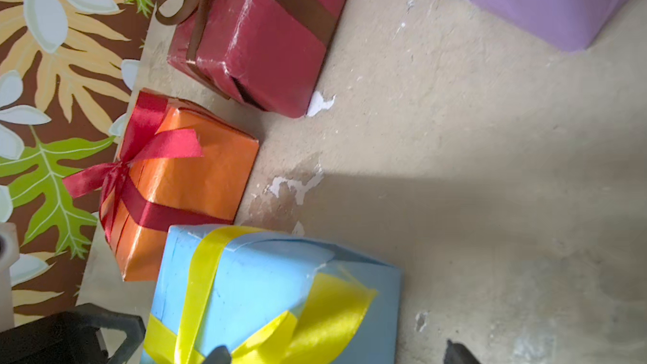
<question>Does moving the red ribbon at (144,145) to where the yellow ribbon at (295,346) is mean moving it farther from the camera or closer to the camera?</question>
<answer>closer</answer>
<question>Which side of the image would the red ribbon at (144,145) move toward on its way to the yellow ribbon at (295,346), the left or the right?</question>
<answer>right</answer>
<question>The orange gift box at (176,179) is the target. Which way does the yellow ribbon at (295,346) have to move in the image to reach it, right or left?</question>
<answer>left</answer>
<question>Within the camera frame, is the yellow ribbon at (295,346) situated up or down from the red ribbon at (144,145)?</question>
<answer>down</answer>
<question>For reaching the yellow ribbon at (295,346), does the orange gift box at (176,179) go up or down in the picture?</question>
<answer>down</answer>
<question>From where the camera sits, is the yellow ribbon at (295,346) farther or closer than the orange gift box at (176,179)?</question>
<answer>closer</answer>
